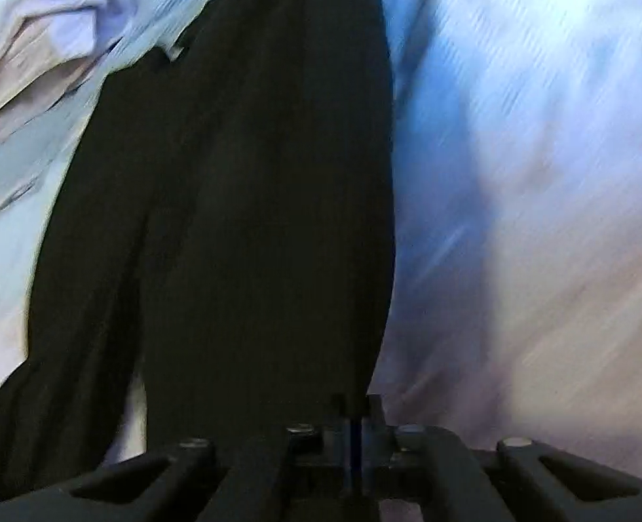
Out of the surface at column 340, row 467 and the surface at column 588, row 250, which is closer in? The surface at column 340, row 467
whats closer to the camera the surface at column 453, row 136 or the surface at column 449, row 510 The surface at column 449, row 510
is the surface at column 456, row 297 nearer to camera compared to the surface at column 439, row 43
Return a boolean. True
